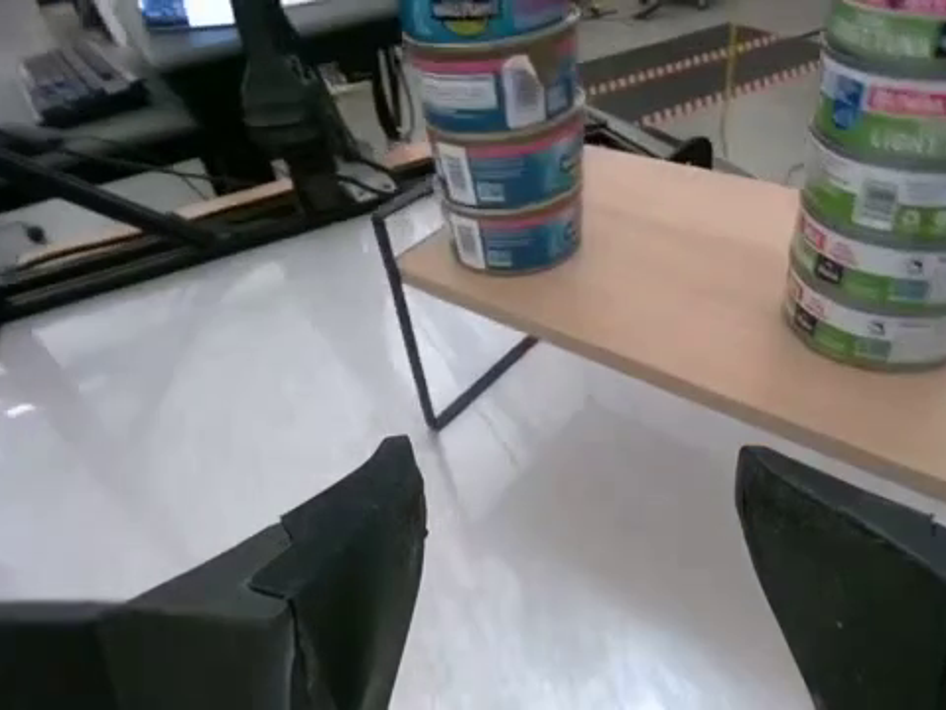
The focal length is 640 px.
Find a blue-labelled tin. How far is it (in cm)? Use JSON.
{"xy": [495, 85], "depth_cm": 29.7}
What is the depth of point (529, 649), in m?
0.355
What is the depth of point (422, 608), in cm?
38.2
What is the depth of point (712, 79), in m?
3.138
